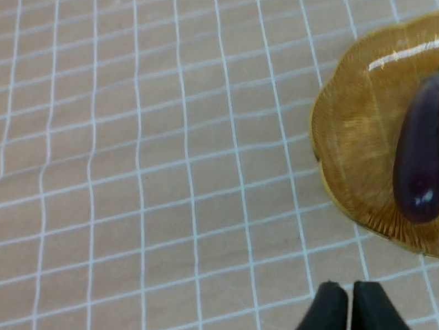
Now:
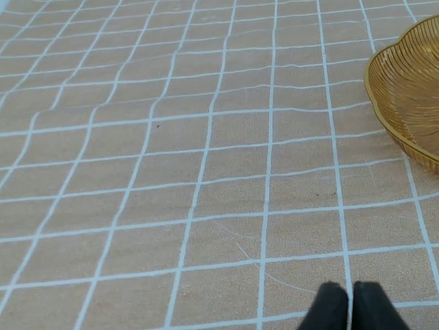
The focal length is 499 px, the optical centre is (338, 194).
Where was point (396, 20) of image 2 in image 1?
[331, 8]
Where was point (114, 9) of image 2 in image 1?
[56, 7]
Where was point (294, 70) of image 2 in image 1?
[247, 91]
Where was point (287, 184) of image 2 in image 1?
[262, 232]
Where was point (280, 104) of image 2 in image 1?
[242, 141]
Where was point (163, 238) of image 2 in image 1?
[182, 295]
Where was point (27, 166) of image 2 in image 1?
[54, 232]
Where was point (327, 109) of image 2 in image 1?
[282, 140]
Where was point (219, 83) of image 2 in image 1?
[185, 116]
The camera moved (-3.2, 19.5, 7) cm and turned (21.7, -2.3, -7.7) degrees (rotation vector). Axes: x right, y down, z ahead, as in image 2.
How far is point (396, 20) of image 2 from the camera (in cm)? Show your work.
In image 1: (331, 8)
Lens distortion: small
With the camera's turn undone = (331, 8) rotated by (-21.7, 2.3, 7.7) degrees = (362, 206)
Disparity in y = 206 - 20 = 186 px
Pixels from centre = 206 - 194 = 12 px
Depth = (focal length · move down - pixels from centre · move ahead) / disparity = (499 · 19.5 - 12 · 7) / 186 = (9730.5 - 84) / 186 = 9646.5 / 186 = 51.9 cm
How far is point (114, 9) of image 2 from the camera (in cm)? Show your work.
In image 1: (56, 7)
Lens distortion: small
With the camera's turn undone = (56, 7) rotated by (-21.7, 2.3, 7.7) degrees = (114, 174)
Disparity in y = 174 - 9 = 165 px
Pixels from centre = 174 - 194 = -20 px
Depth = (focal length · move down - pixels from centre · move ahead) / disparity = (499 · 19.5 - (-20) · 7) / 165 = (9730.5 - (-140)) / 165 = 9870.5 / 165 = 59.8 cm
